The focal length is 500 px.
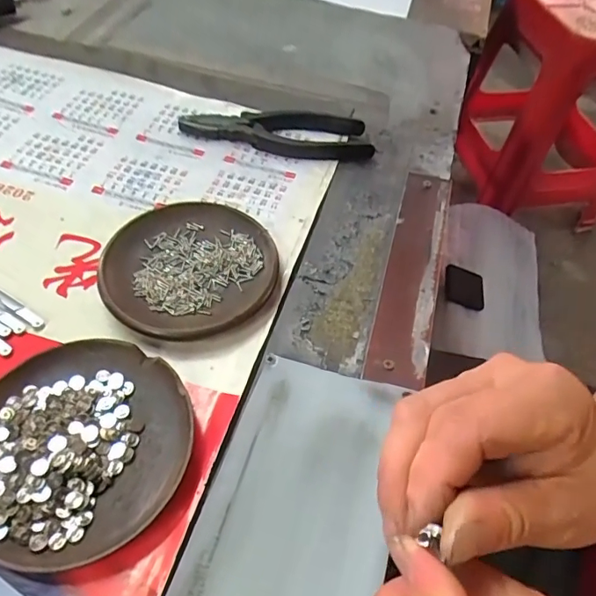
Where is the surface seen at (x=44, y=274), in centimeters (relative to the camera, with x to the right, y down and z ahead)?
(-17.3, -1.6, 33.8)

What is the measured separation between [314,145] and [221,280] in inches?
6.21

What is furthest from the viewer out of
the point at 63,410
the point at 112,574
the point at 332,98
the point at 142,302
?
the point at 332,98

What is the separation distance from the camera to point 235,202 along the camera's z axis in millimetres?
389

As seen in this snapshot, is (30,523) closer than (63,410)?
Yes

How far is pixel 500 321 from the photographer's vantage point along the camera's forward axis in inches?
40.28

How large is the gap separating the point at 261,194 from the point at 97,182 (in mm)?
131

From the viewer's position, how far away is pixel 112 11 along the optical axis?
584 millimetres

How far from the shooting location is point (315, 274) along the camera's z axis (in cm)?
35.2

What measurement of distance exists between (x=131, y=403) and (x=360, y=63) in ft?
1.35

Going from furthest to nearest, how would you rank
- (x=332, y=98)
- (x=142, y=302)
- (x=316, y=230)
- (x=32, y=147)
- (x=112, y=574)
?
(x=332, y=98), (x=32, y=147), (x=316, y=230), (x=142, y=302), (x=112, y=574)

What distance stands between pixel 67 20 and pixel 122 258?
384 millimetres

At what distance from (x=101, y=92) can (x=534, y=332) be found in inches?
35.93

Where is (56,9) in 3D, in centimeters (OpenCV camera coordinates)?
(-27.3, -32.7, 56.1)

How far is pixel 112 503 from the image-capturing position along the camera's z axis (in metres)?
0.24

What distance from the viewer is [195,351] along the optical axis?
30.6cm

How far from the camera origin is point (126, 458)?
25.9 cm

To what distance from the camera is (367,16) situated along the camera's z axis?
1.956 ft

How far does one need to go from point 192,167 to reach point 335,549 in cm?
30.8

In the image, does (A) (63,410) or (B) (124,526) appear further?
(A) (63,410)

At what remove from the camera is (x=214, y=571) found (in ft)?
0.75

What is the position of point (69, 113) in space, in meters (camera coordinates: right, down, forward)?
(-0.207, -0.167, 0.450)

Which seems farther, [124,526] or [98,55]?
[98,55]
